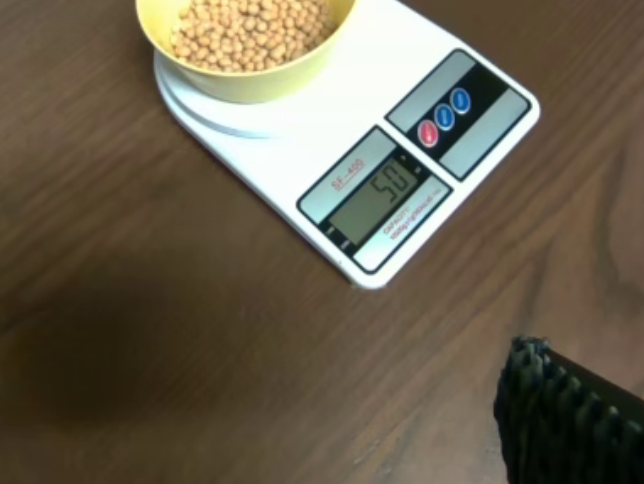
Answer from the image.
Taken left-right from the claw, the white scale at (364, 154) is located 0.066 m right.
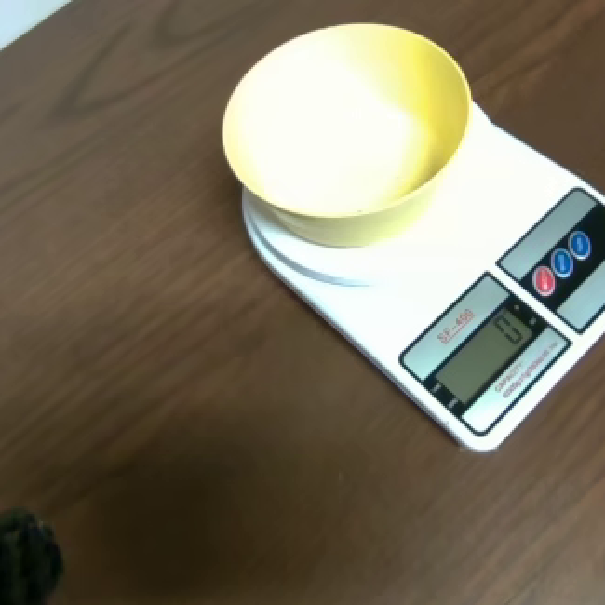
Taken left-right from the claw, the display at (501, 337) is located 0.078 m right.
